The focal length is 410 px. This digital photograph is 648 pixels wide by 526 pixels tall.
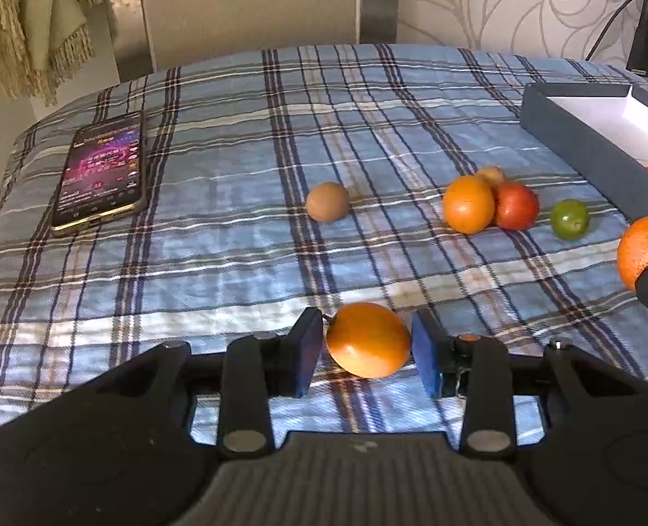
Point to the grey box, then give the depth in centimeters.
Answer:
(596, 157), 25.6 centimeters

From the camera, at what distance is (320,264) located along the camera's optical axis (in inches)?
8.88

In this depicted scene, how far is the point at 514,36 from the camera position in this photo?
562 millimetres

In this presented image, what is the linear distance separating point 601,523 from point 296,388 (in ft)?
0.265

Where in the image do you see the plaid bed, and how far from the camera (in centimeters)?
[214,262], 22.9 centimeters

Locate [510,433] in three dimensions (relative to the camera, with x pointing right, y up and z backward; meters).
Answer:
(0.030, -0.030, -0.061)

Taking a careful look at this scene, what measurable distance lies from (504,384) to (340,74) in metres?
0.386

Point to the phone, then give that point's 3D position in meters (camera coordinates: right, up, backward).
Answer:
(101, 171), at (-0.179, 0.068, -0.290)

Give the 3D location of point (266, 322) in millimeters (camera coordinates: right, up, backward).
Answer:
(-28, -29, -201)

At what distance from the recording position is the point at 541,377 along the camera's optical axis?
85 mm

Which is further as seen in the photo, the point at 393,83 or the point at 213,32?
the point at 213,32

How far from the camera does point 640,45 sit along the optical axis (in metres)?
0.490

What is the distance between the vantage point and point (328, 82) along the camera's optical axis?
0.387 meters

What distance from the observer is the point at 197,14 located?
0.448 metres

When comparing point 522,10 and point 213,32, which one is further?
point 522,10

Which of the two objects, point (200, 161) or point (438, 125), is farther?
point (438, 125)

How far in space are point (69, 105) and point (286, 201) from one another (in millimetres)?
336

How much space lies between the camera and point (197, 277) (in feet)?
0.728

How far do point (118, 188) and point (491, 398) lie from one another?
282 mm

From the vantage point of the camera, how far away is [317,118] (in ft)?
1.133
